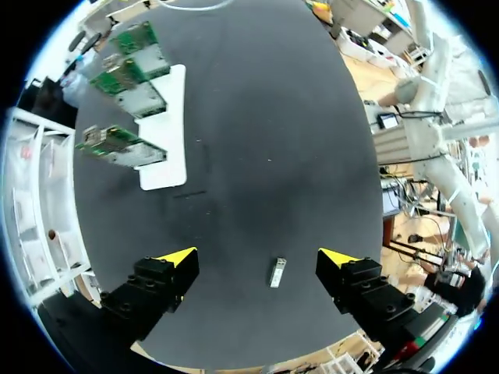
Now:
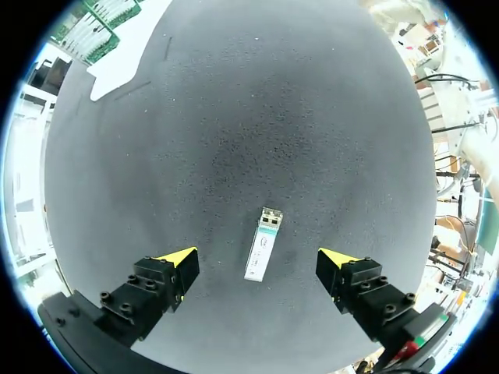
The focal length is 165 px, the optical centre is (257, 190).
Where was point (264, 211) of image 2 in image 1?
[278, 260]
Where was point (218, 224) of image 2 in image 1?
[258, 266]
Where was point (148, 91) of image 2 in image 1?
[205, 198]
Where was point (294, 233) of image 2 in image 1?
[290, 265]
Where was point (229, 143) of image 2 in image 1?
[261, 233]
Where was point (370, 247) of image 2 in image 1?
hidden
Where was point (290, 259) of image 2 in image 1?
[289, 275]
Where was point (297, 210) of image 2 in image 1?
[291, 256]
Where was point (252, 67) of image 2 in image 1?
[268, 187]
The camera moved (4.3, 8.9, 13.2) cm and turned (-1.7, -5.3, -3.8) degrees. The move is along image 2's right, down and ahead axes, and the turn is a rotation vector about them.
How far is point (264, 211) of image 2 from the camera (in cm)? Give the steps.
In image 1: (278, 260)
Lens distortion: too large to triangulate
Depth by eye ≈ 10.4 cm
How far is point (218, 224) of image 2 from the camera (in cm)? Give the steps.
In image 1: (258, 266)
Lens distortion: too large to triangulate
Depth by eye ≈ 10.8 cm
